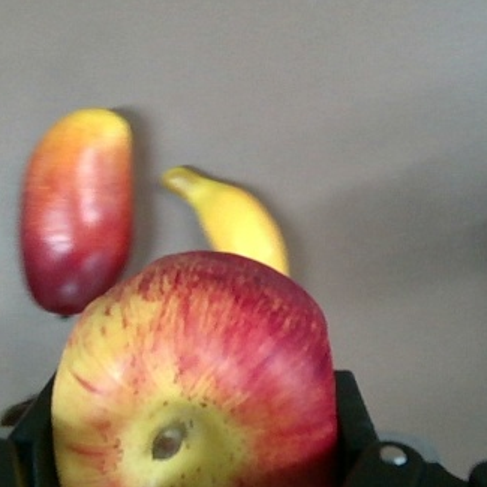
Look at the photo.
closer to camera: the banana or the apple at pixel (197, 432)?
apple
Jaw opening for the red-and-yellow fruit at pixel (77, 188), in inches?
2.4
Let me know the length of the red-and-yellow fruit at pixel (77, 188). I need it in inches.
4.5
How far would I have to move to get from the banana at pixel (240, 227) to the apple at pixel (197, 432) in a straight line, in inches?
8.5
